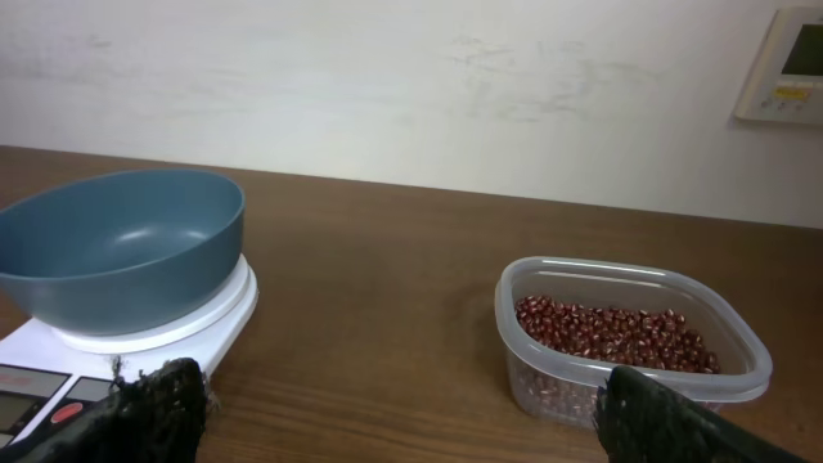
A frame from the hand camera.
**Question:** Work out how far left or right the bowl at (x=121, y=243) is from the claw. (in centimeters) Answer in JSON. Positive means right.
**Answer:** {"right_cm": -25.3}

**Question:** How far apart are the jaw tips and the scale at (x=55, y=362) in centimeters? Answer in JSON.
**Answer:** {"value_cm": 30.8}

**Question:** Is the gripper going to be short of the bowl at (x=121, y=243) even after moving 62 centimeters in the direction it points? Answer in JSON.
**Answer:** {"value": false}

